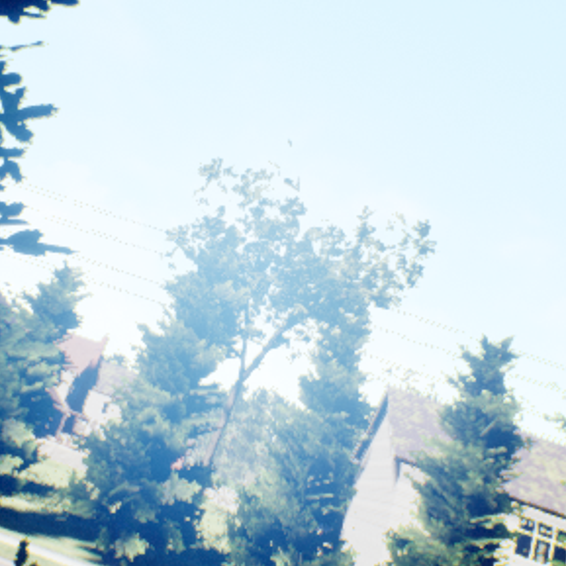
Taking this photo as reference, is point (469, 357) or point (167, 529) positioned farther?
point (469, 357)

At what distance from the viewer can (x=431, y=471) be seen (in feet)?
74.4

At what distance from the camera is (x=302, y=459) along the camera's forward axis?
2246 cm

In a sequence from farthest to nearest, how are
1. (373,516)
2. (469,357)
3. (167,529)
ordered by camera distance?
(373,516) → (469,357) → (167,529)

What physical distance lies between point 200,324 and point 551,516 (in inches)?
851

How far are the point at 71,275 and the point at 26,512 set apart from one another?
924 centimetres

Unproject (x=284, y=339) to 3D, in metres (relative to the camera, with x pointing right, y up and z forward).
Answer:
(-0.01, -4.03, 47.30)

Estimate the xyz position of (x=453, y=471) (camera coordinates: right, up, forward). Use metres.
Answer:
(5.84, -6.42, 22.53)

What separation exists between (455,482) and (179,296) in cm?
1178

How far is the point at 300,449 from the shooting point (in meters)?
22.3

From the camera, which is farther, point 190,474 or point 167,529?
point 190,474

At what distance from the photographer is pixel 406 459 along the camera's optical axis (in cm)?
3264

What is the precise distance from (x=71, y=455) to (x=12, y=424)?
1746 centimetres

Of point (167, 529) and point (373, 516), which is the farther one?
point (373, 516)

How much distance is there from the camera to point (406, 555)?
862 inches

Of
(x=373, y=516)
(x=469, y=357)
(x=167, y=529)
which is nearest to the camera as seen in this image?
(x=167, y=529)

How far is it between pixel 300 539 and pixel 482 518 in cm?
607

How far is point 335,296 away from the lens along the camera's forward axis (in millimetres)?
43038

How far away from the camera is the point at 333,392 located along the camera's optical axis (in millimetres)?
23251

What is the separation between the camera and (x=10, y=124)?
10.7ft

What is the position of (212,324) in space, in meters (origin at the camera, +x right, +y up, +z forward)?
(-2.57, -1.36, 22.25)

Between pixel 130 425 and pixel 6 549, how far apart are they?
5093 mm

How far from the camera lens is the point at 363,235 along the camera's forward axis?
133 feet
